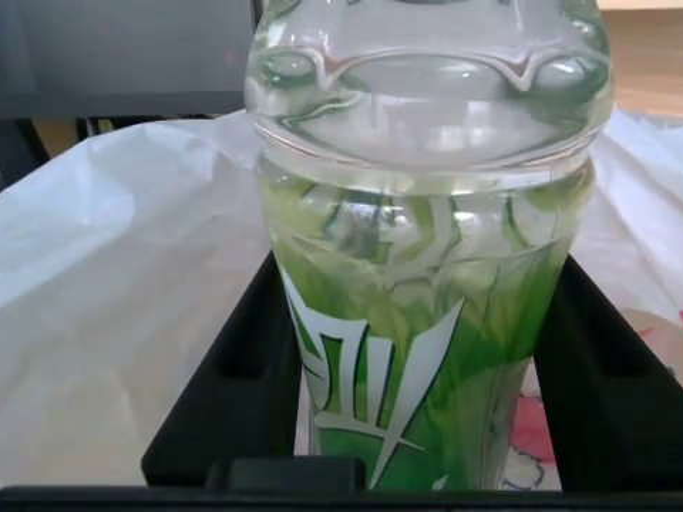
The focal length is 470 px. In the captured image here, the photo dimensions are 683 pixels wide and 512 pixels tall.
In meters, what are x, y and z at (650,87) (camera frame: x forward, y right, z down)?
(0.328, 0.229, -0.125)

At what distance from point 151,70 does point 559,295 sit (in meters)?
0.332

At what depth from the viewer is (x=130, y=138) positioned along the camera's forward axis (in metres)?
0.119

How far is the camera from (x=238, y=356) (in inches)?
3.51

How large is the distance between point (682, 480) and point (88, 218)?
0.379 feet

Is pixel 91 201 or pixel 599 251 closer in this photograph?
pixel 91 201

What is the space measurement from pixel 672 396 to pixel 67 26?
0.404m

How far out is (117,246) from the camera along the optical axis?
0.359ft

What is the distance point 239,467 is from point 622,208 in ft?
0.556

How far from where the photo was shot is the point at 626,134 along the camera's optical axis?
0.552ft

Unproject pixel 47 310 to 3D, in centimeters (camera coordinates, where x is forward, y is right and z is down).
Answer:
(10.5, -6.2, 1.2)

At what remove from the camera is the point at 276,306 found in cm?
9.9

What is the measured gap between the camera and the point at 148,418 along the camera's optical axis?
177mm

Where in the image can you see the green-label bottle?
[419,283]

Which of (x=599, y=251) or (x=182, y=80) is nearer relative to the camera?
(x=599, y=251)

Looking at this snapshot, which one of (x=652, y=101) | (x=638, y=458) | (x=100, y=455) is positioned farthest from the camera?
(x=652, y=101)

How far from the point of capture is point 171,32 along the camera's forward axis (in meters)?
0.328

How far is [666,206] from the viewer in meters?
0.165

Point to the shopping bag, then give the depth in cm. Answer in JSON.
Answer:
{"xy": [98, 242], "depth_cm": 10.5}
